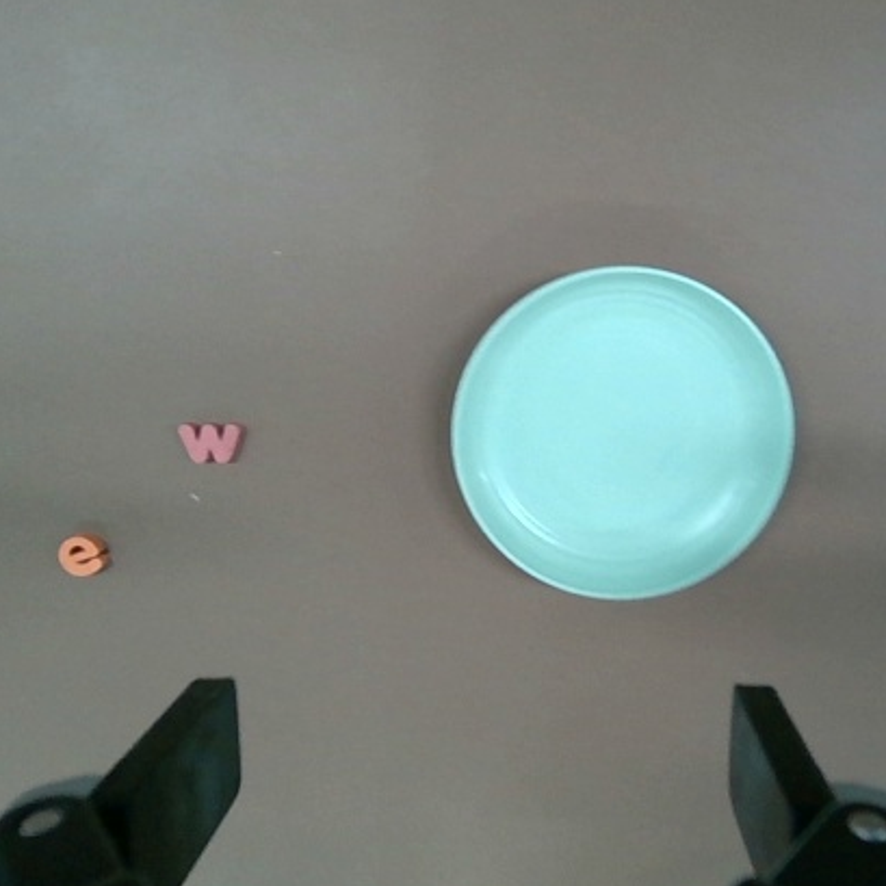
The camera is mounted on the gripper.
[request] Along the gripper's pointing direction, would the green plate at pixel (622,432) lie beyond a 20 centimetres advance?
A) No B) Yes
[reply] B)
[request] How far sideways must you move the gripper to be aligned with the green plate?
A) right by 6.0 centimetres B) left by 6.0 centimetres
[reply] A)
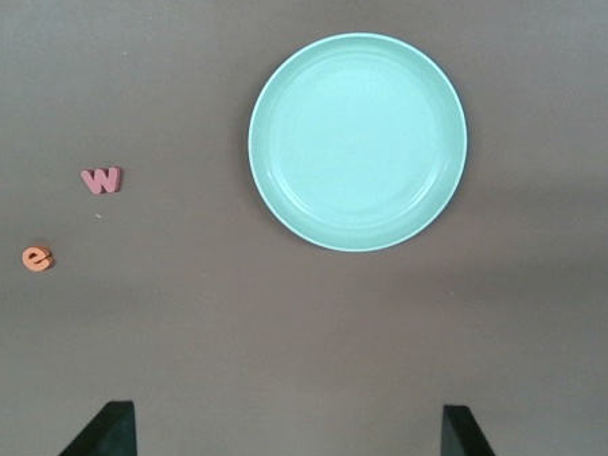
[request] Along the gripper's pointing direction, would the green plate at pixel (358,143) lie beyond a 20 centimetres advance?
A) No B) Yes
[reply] B)
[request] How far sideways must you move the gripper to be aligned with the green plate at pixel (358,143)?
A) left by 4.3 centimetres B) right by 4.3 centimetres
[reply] B)
